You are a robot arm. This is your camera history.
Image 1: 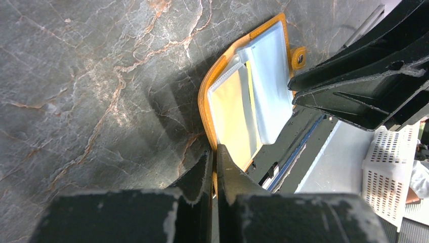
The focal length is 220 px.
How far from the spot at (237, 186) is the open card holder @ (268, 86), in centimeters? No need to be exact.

roughly 14 centimetres

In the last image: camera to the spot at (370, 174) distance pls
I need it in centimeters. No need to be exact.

62 centimetres from the camera.

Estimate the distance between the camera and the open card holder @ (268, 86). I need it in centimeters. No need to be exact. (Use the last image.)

20 centimetres or so.

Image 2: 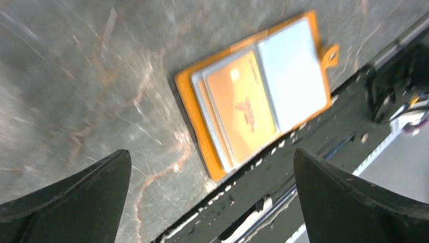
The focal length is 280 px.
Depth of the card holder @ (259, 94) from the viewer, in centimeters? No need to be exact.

Its depth is about 26 centimetres.

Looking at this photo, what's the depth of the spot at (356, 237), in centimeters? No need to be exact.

Its depth is about 8 centimetres.

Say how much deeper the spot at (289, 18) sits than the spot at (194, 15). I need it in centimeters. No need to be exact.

Depth difference is 5 centimetres.

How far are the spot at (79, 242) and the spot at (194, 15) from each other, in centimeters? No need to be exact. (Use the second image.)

They're about 18 centimetres apart.

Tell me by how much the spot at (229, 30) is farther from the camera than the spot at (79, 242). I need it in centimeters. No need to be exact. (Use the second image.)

Looks like 15 centimetres.

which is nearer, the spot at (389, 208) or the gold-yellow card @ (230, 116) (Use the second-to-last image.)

The gold-yellow card @ (230, 116) is nearer.

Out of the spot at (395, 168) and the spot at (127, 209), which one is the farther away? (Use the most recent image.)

The spot at (395, 168), I'd say.

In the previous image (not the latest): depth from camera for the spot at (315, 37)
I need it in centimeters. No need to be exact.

28 centimetres or so.

